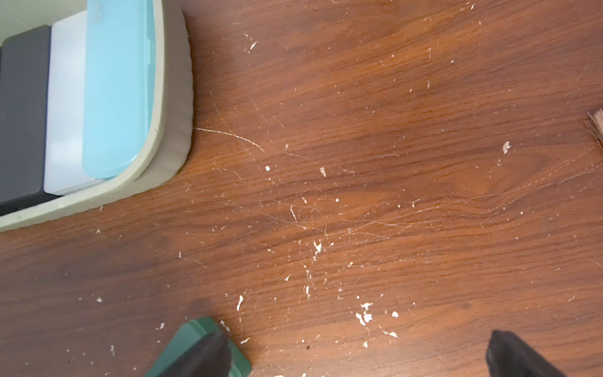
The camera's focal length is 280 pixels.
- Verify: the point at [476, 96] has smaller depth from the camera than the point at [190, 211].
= yep
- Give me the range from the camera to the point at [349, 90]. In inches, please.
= 11.1
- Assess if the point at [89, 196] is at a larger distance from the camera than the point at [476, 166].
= yep
